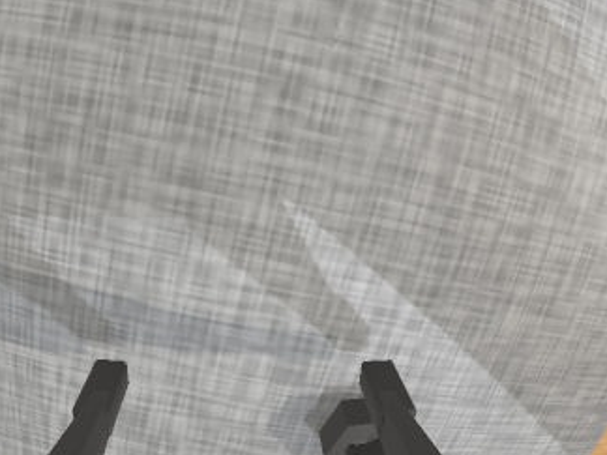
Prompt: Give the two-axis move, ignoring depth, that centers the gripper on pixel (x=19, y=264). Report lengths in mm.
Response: Left by 67 mm, up by 28 mm.

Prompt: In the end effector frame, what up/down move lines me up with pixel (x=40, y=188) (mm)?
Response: Up by 52 mm.

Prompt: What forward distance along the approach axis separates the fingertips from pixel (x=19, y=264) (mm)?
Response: 11 mm.

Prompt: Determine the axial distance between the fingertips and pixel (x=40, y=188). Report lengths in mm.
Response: 11 mm.

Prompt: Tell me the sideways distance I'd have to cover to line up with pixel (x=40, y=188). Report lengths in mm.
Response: Left by 57 mm.

